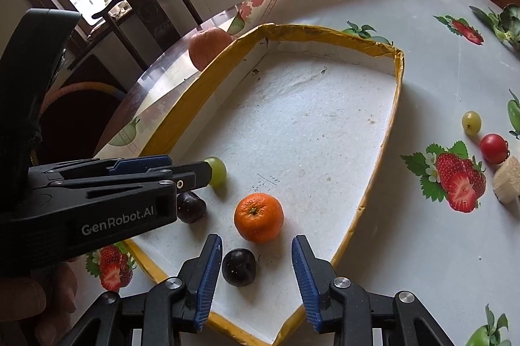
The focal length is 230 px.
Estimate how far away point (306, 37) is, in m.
0.230
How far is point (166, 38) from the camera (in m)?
0.892
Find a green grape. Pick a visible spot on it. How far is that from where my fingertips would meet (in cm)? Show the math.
Where the fingertips would meet: at (256, 244), depth ≈ 12.9 cm
Green grape: at (218, 171), depth ≈ 19.2 cm
Ahead = object depth - fingertip depth = 19.2 - 12.9 = 6.3 cm
Right of the fingertips ≈ -3.2 cm
Down from the fingertips ≈ -4.6 cm
Total distance = sqrt(ahead^2 + right^2 + down^2) = sqrt(6.3^2 + (-3.2)^2 + (-4.6)^2) = 8.4 cm
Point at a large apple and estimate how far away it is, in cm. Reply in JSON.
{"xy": [209, 47], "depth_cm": 26.7}
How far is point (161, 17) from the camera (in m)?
0.799
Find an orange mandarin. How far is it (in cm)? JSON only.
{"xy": [258, 211], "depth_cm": 15.1}
